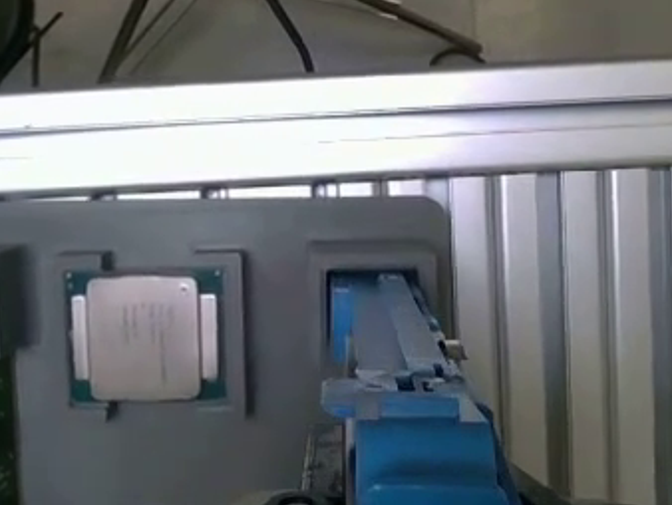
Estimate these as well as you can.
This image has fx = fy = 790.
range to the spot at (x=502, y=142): 281 mm
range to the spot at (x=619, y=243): 287 mm
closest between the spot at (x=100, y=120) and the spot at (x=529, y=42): the spot at (x=100, y=120)
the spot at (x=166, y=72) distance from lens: 1046 mm
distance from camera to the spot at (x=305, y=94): 277 mm
